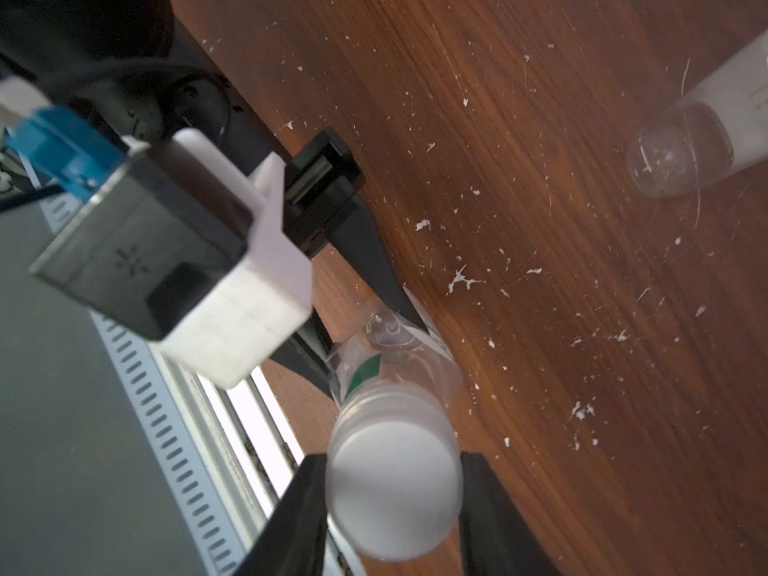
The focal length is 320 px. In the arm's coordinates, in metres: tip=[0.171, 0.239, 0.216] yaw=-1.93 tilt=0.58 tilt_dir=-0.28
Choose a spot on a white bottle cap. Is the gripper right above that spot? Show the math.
White bottle cap: at (395, 492)
Where the gripper would land: (381, 472)
Error right in the image ≈ 0.004 m
Error up in the image ≈ 0.000 m
Image right, in the arm's axes = (cos(yaw), sin(yaw)) = (cos(-1.93), sin(-1.93)) = (-0.352, -0.936)
Image up, in the arm's axes = (-sin(yaw), cos(yaw)) = (0.936, -0.352)
Move = error right · image right + error up · image up = 0.004 · (-0.352, -0.936) + 0.000 · (0.936, -0.352) = (-0.001, -0.004) m
Goal = tip + move = (0.171, 0.239) + (-0.001, -0.004) = (0.170, 0.235) m
Distance to move = √((-0.001)² + (-0.004)²) = 0.004 m
Lined up (within 0.02 m)? 0.004 < 0.02, so yes
